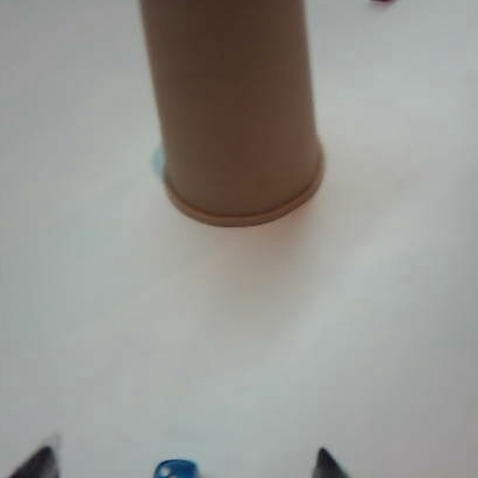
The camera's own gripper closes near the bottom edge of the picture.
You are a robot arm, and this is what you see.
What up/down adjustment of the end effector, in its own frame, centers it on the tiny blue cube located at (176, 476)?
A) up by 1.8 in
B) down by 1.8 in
B)
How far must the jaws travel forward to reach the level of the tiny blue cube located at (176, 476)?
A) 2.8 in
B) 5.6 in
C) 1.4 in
C)
